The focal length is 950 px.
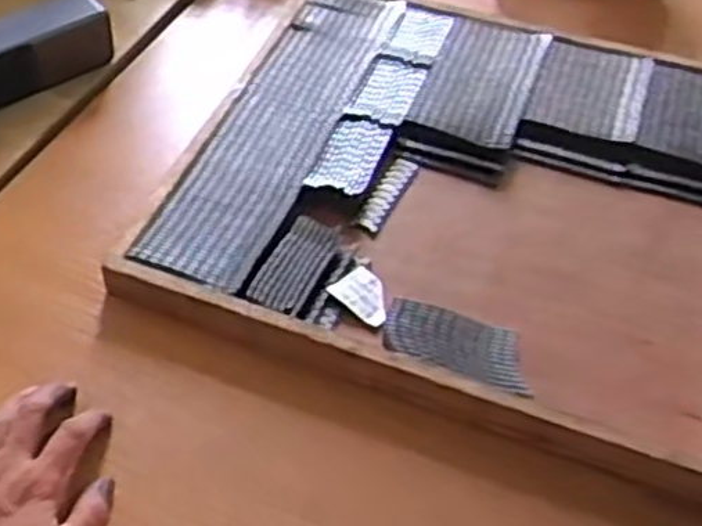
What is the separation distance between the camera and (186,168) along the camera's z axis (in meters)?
0.696

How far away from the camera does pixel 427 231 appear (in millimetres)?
692

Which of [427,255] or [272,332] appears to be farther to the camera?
[427,255]

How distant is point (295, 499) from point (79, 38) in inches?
17.30

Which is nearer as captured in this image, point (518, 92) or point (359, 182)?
point (359, 182)

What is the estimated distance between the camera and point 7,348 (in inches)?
23.67

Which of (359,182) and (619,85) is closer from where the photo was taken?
(359,182)

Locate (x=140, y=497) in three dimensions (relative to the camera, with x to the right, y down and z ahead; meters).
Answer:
(-0.121, 0.136, 0.539)

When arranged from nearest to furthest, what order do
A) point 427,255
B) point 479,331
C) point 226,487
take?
1. point 226,487
2. point 479,331
3. point 427,255

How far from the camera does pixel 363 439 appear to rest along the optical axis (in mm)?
577

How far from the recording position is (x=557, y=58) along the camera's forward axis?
0.813m

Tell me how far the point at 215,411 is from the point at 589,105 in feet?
1.285

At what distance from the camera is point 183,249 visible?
0.641m

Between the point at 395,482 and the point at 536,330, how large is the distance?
148 mm

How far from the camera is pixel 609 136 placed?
2.539 ft

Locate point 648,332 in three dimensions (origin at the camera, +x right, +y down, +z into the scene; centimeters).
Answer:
(18.8, 4.5, 65.0)

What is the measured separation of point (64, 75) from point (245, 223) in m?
0.229

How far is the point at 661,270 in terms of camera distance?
26.94 inches

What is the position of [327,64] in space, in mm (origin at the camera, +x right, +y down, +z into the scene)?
(-20, -166, 797)

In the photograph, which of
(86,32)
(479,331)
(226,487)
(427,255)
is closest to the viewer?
(226,487)

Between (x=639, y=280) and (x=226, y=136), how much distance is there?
0.309 m

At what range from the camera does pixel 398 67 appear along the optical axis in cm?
79.5

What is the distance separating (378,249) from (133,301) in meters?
0.176
